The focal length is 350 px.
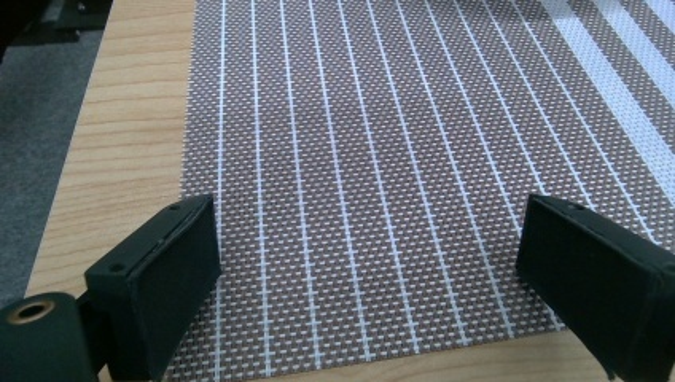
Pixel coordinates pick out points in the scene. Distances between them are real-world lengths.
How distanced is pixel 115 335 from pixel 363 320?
2.23 inches

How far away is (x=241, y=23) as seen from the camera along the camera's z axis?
14.6 cm

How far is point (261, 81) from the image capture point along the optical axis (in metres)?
0.131

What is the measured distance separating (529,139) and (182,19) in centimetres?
14.7

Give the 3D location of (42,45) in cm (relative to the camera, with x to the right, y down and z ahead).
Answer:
(-94.5, -46.7, 109.7)

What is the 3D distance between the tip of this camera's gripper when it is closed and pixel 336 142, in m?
0.026

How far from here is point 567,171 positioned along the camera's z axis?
112mm

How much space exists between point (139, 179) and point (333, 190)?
0.209 ft

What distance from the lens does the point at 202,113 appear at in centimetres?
12.4

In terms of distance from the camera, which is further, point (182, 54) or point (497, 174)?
point (182, 54)

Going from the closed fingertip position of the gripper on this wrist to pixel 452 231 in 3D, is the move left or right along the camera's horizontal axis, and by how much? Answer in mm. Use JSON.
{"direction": "right", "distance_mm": 25}

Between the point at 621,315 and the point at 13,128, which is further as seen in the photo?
the point at 13,128

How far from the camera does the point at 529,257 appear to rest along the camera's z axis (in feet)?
0.281

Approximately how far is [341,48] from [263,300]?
0.101 m

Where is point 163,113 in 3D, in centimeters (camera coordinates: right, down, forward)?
(-6.3, -2.8, 12.5)

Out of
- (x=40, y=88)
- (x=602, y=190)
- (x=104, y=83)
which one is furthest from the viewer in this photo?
(x=40, y=88)

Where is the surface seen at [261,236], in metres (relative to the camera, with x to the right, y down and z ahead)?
(-0.023, 0.013, 0.103)

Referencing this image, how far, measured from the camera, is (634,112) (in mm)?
123

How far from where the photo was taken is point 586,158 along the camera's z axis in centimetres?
11.5

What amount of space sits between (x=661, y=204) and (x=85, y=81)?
129.4cm

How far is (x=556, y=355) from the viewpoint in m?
0.087

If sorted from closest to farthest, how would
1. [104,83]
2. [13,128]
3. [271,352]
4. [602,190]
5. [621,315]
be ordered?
[621,315] < [271,352] < [602,190] < [104,83] < [13,128]

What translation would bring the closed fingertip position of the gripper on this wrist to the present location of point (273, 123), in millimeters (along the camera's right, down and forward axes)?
(-32, -31, 9)

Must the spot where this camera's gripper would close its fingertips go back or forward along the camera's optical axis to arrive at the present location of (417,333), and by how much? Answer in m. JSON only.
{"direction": "back", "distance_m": 0.023}

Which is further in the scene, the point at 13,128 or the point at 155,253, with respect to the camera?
the point at 13,128

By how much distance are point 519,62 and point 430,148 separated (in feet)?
0.187

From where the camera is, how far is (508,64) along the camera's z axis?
0.135 m
